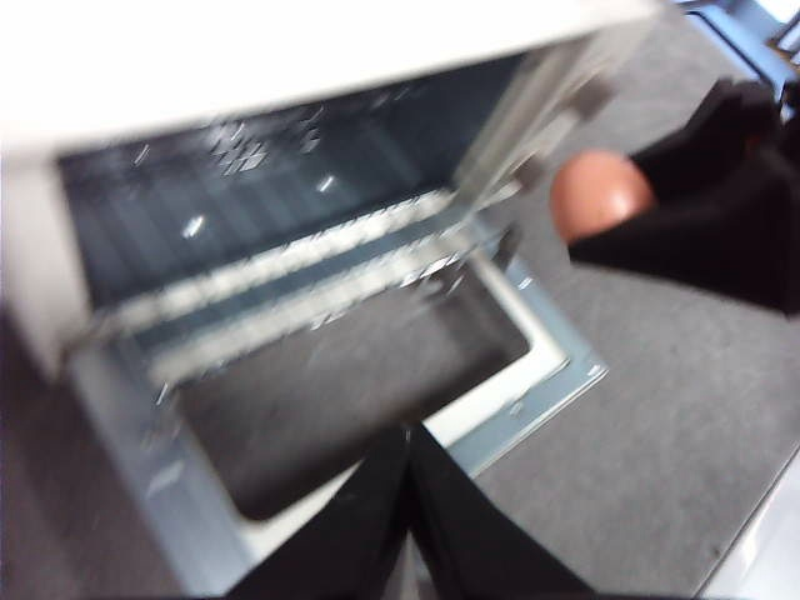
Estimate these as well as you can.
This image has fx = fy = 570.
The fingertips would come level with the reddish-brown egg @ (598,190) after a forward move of 0.127 m.
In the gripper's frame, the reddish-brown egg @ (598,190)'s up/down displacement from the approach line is 0.032 m up.
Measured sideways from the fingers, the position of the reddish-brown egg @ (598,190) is 0.075 m to the right.
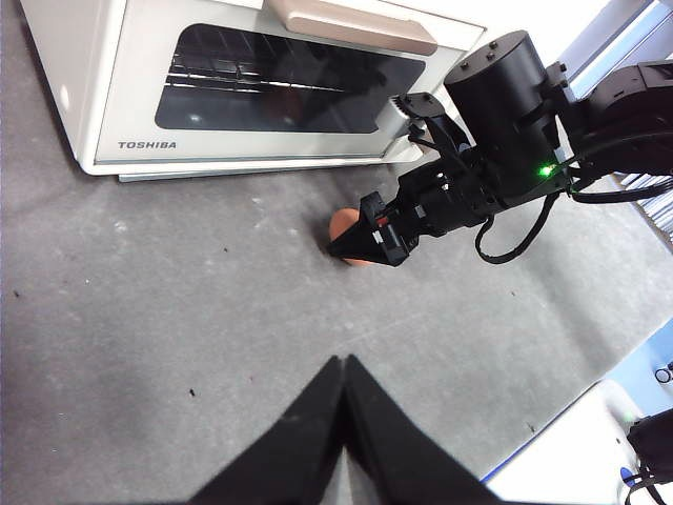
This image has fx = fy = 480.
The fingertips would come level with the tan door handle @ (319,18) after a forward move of 0.204 m.
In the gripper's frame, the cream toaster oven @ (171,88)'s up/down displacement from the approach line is 0.062 m up.
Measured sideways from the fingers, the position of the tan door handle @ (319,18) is 0.016 m to the left.
